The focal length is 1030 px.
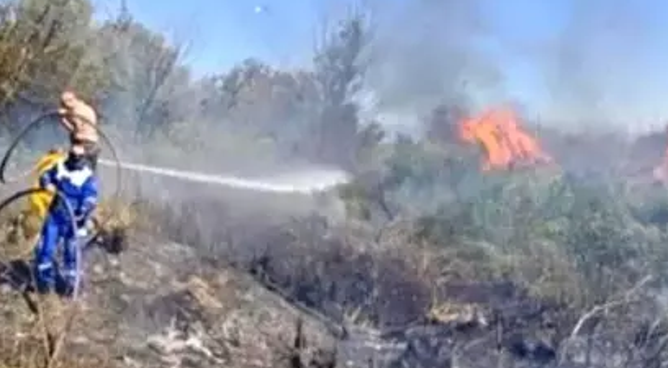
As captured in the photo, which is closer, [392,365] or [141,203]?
[392,365]

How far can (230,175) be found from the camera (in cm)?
3873

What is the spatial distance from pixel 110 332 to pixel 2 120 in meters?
8.98

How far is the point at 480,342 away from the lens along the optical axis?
42.3 feet

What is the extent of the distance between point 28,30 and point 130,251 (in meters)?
4.06

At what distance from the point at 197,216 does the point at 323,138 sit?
21927 millimetres

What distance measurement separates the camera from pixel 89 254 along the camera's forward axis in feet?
39.0

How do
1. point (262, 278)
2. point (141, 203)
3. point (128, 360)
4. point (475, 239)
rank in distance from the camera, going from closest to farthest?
1. point (128, 360)
2. point (262, 278)
3. point (141, 203)
4. point (475, 239)

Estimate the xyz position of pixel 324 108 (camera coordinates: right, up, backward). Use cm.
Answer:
(-41, 346, -4708)

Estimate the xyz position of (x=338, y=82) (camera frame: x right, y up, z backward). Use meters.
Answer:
(0.19, 4.72, -47.60)

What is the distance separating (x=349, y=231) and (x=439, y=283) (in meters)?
5.20

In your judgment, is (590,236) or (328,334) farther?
(590,236)

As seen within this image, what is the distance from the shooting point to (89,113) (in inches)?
375

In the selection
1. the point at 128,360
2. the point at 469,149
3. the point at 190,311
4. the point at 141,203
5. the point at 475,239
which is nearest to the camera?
the point at 128,360

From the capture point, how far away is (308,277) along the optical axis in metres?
16.0

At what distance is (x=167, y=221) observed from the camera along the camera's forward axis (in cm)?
1805

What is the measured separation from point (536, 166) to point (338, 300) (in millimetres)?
19828

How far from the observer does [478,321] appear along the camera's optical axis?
14064mm

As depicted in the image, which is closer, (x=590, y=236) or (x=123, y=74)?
(x=590, y=236)

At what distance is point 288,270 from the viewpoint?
54.4 ft

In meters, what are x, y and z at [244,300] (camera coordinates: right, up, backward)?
(-1.07, -1.39, -12.34)

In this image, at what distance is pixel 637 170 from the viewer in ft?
124

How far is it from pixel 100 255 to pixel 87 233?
4.38ft
